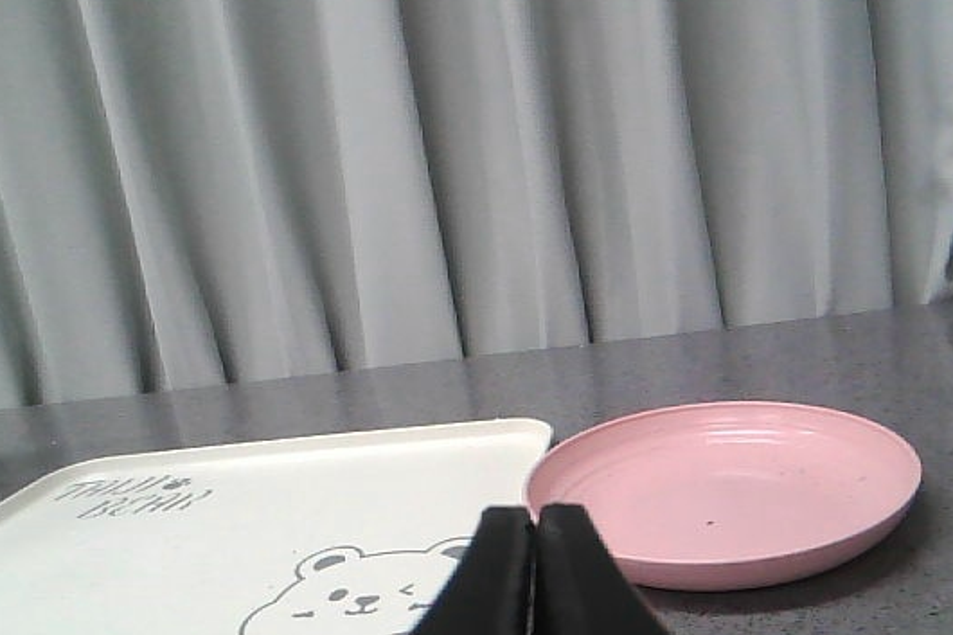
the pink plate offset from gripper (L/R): right: 3.7 inches
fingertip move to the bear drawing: left: 3.4 inches, down: 7.7 inches, forward: 10.2 inches
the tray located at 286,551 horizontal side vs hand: left
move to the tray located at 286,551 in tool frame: left: 5.2 inches, down: 8.2 inches, forward: 12.4 inches
